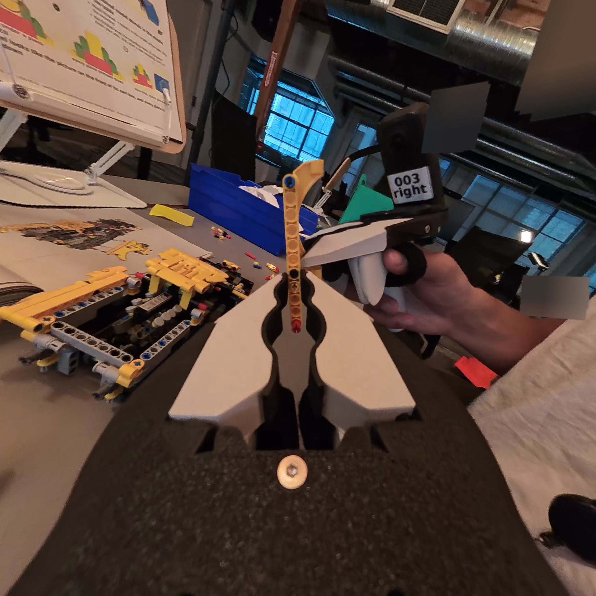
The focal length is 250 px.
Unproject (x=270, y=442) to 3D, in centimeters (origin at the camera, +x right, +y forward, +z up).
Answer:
(-2.2, 19.5, -11.2)

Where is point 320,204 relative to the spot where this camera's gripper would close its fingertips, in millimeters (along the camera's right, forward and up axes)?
(151, 1497, 603)

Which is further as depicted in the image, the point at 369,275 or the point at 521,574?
the point at 369,275

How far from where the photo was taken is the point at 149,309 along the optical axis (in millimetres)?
203

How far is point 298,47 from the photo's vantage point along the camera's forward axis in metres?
4.686

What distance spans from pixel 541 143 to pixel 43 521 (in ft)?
19.171

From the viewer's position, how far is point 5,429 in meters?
0.142

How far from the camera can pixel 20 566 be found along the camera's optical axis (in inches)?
4.22

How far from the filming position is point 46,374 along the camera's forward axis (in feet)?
0.570

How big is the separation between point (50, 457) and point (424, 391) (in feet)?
0.649

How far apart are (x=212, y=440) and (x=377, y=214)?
219mm

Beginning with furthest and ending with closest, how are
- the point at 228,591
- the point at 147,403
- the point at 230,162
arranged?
the point at 230,162
the point at 147,403
the point at 228,591

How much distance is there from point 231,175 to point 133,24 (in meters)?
0.351

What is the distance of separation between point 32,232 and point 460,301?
45.2cm

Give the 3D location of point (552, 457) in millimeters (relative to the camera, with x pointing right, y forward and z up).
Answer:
(191, 188, -120)

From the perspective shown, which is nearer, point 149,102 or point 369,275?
point 369,275

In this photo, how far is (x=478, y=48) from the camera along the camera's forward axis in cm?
257.0

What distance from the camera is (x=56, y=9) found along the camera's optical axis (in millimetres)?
303

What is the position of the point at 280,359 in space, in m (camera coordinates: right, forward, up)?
(-0.020, 0.288, -0.071)

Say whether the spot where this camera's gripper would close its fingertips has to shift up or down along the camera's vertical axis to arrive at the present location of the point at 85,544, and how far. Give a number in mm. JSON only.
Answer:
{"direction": "down", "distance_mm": 55}

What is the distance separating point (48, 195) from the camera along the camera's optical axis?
38.1cm

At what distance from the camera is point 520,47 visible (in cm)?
245.1

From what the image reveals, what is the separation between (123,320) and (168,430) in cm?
17.6

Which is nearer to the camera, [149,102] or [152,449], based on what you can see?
[152,449]

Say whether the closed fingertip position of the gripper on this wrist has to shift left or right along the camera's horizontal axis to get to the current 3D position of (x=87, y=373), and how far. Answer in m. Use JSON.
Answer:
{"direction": "left", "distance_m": 0.156}

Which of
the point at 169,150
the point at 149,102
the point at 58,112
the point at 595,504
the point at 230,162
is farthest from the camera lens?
the point at 230,162

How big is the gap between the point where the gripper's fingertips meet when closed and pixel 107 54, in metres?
0.480
